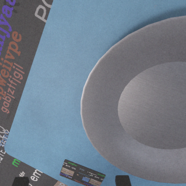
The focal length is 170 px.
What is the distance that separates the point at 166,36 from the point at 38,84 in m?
0.189

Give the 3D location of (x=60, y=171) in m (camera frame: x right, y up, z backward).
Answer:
(-0.069, -0.164, -0.343)

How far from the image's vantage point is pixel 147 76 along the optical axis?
0.220 metres

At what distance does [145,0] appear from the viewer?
0.187 metres

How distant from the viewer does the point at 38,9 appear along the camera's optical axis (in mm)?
208

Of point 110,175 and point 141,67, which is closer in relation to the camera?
point 141,67

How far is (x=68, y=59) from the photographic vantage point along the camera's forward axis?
0.231 m

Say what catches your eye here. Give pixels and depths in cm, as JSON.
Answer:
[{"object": "card", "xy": [81, 174], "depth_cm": 33.4}, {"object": "plate", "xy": [153, 102], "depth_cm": 23.5}]

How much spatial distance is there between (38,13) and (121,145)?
0.228 meters

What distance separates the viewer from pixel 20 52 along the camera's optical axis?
23.9 cm

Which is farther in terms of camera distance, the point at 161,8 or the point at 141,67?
the point at 141,67

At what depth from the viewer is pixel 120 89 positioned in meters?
0.233

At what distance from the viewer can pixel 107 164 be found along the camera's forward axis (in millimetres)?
310

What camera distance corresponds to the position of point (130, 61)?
207 mm

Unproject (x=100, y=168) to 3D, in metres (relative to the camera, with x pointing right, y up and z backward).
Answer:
(0.013, -0.145, -0.318)

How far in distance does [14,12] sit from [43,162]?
28.3 cm

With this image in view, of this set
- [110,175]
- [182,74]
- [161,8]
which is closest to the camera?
[161,8]

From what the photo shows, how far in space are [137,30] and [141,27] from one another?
25 mm
